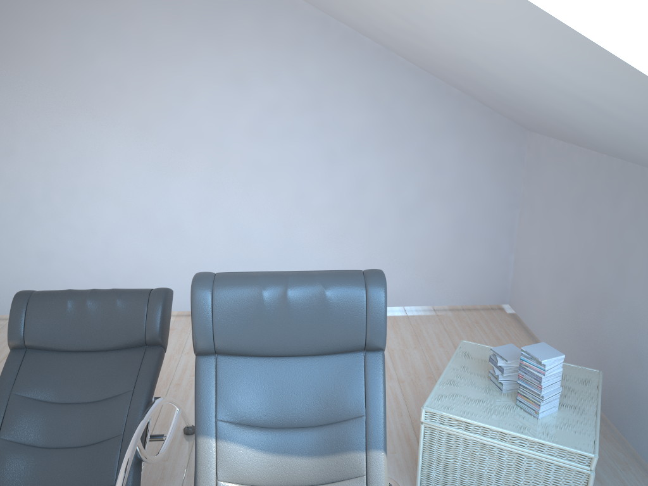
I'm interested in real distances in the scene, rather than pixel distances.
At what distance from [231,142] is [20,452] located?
2.57 metres

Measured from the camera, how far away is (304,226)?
4468 mm

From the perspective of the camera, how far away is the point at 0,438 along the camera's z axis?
2351mm

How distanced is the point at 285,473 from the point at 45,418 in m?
1.17

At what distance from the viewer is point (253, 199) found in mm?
4378

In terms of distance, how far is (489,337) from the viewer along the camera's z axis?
14.1 feet

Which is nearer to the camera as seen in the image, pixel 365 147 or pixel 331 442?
pixel 331 442

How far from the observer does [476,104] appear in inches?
167

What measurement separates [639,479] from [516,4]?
8.45ft

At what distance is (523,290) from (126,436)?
3.23 m

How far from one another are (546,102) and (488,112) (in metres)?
1.72

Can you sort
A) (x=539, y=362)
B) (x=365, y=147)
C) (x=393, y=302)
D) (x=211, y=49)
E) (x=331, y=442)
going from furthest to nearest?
(x=393, y=302)
(x=365, y=147)
(x=211, y=49)
(x=539, y=362)
(x=331, y=442)

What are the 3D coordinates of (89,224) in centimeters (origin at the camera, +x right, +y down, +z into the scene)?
(-183, -15, 437)

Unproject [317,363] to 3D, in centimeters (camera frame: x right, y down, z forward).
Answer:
(-3, 45, 212)

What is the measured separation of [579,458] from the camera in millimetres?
2304

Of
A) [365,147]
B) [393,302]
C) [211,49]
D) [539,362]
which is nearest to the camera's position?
[539,362]

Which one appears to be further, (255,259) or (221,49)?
(255,259)

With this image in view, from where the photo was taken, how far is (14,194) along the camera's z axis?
427cm

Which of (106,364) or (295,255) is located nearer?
(106,364)

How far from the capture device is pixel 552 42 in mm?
1548

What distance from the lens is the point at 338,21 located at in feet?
13.1

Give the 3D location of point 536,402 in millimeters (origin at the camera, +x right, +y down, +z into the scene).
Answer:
(945, 706, 2491)

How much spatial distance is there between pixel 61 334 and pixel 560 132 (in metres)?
2.97
